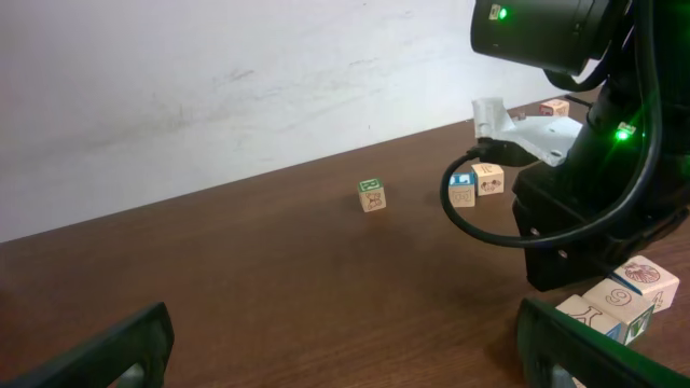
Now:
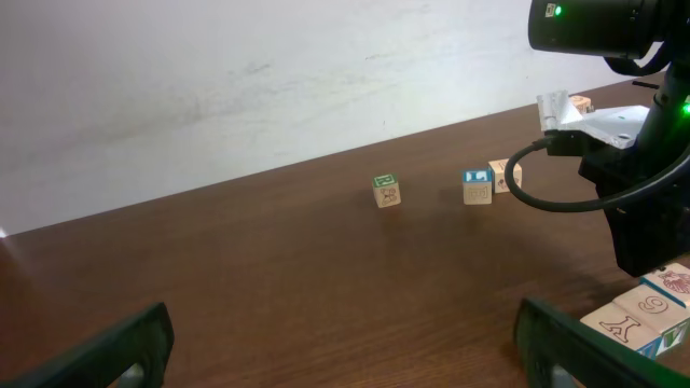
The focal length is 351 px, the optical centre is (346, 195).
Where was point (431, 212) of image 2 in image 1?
[416, 216]
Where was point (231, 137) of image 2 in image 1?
[216, 143]
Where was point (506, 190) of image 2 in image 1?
[489, 192]
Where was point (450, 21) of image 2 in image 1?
[432, 26]
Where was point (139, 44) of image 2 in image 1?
[121, 51]
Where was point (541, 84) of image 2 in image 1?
[521, 87]
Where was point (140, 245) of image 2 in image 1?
[124, 254]
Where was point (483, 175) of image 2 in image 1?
[466, 178]
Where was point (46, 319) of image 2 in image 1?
[25, 333]
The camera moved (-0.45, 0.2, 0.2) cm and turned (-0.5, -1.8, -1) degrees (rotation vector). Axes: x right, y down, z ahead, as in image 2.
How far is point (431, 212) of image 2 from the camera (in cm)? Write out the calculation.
Same point in image 1: (416, 216)
Lens distortion: small
With the camera's turn undone = (416, 216) rotated by (0.5, 1.8, 1) degrees = (427, 214)
Disparity in x = 427 - 431 = -4 px, too small to triangulate
Estimated depth ≈ 41.8 cm
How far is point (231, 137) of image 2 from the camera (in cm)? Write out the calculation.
Same point in image 1: (216, 143)
Lens distortion: small
With the camera's turn undone = (216, 143) rotated by (0.5, 1.8, 1) degrees = (229, 138)
Disparity in x = 229 - 231 = -2 px, too small to triangulate
Estimated depth ≈ 58.9 cm
